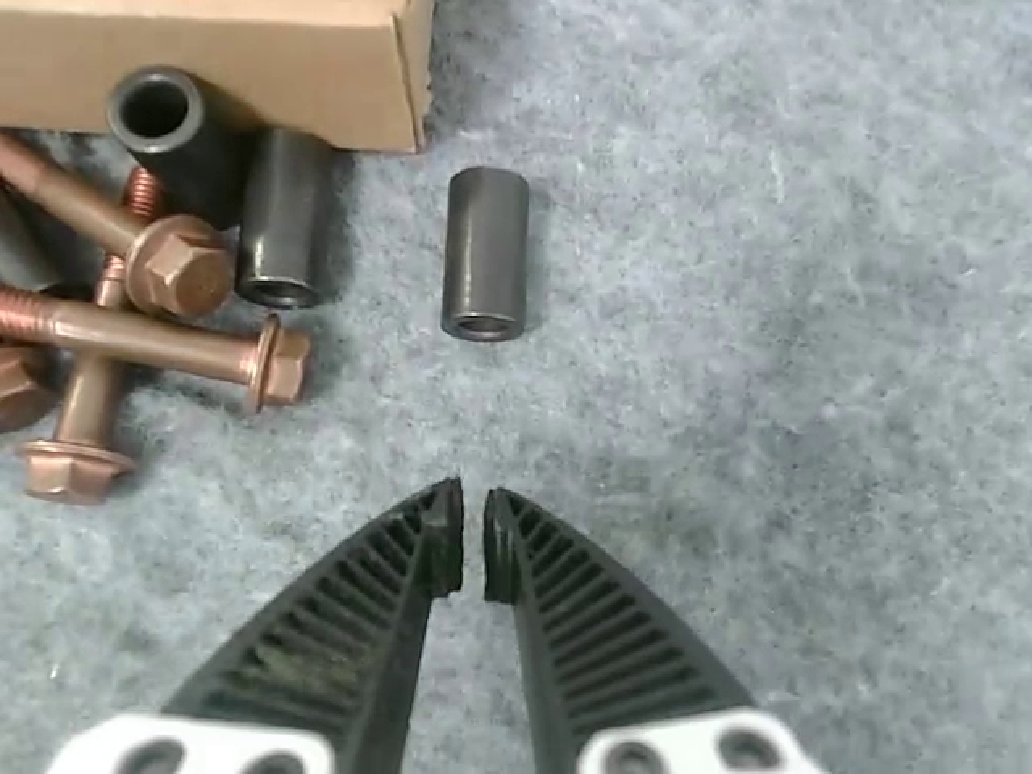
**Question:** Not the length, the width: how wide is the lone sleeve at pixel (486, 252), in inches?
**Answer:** 0.7

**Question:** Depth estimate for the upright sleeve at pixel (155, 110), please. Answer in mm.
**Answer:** 145

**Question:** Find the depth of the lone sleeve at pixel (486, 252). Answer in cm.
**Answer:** 15.6

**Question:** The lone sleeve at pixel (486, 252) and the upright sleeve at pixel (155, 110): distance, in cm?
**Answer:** 7.1

